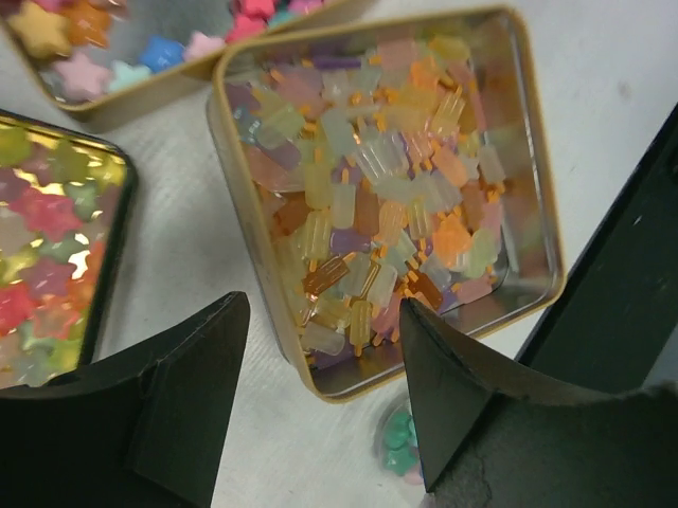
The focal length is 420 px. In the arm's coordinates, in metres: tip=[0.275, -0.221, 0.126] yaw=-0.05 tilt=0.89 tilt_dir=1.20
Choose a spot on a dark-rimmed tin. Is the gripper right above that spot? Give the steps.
Dark-rimmed tin: at (120, 222)
Where the gripper would land: (285, 287)
Gap right in the picture ≈ -0.073 m
Gap up in the picture ≈ 0.030 m
Picture right, in the arm's axes = (cos(yaw), sin(yaw)) = (cos(-0.05), sin(-0.05)) = (0.999, -0.050)
Picture up, in the arm's axes = (-sin(yaw), cos(yaw)) = (0.050, 0.999)
Move = gap right · picture right + gap up · picture up = -0.073 · (0.999, -0.050) + 0.030 · (0.050, 0.999) = (-0.071, 0.034) m
Target = tip + move = (0.275, -0.221) + (-0.071, 0.034) = (0.204, -0.187) m
Distance to move = √((-0.071)² + 0.034²) = 0.079 m
Lined up (within 0.02 m)? 0.079 ≥ 0.02, so no
